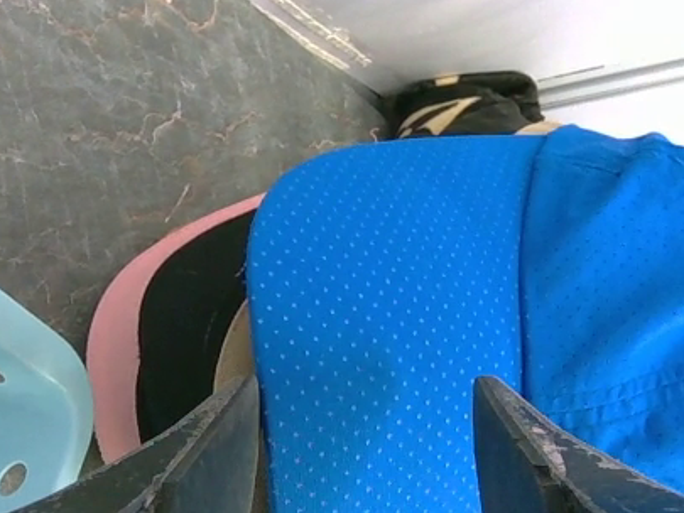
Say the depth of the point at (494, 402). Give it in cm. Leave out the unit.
11.7
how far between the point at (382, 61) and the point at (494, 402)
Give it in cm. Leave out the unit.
58.5
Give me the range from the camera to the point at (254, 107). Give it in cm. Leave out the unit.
45.2
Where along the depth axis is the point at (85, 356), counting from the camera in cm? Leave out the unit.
27.7
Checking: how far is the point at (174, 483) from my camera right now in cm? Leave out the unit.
8.4
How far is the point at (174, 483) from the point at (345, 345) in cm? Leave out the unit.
8.6
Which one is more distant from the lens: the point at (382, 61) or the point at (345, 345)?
point at (382, 61)
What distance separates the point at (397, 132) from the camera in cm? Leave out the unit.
72.1
